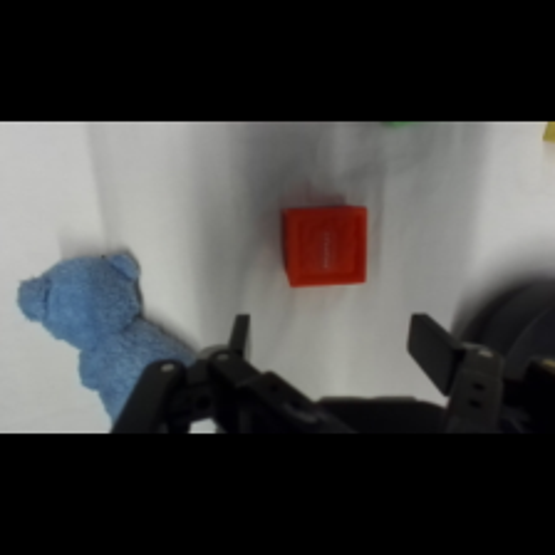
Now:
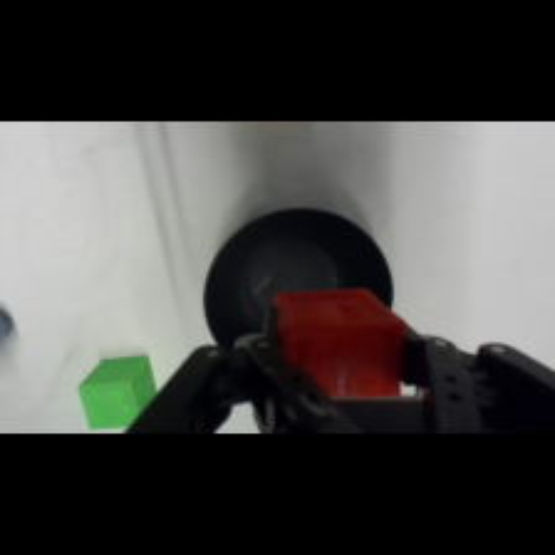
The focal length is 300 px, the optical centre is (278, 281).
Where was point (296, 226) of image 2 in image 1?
out of view
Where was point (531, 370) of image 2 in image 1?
on the gripper
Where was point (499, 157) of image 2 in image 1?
out of view
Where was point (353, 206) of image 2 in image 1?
out of view
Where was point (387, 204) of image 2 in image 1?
out of view
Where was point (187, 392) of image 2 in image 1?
on the gripper
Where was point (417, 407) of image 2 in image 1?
on the gripper
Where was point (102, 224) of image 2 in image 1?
hidden
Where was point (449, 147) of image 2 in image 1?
out of view
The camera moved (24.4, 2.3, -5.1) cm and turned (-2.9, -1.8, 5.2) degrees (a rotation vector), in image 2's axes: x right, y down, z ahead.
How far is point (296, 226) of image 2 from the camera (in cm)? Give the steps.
In image 1: out of view, so can't triangulate
Estimated depth ≈ 29.3 cm
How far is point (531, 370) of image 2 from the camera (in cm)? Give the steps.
In image 1: it moves with the camera, so can't triangulate
Estimated depth ≈ 10.1 cm
